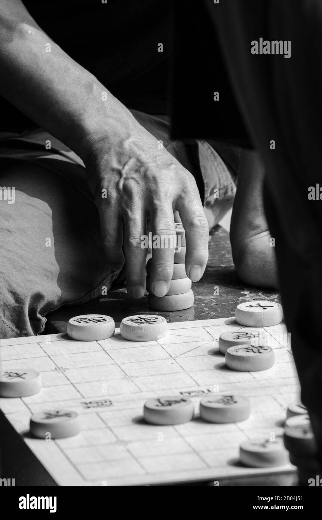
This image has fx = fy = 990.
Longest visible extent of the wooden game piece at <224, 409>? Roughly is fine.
0.04 m.
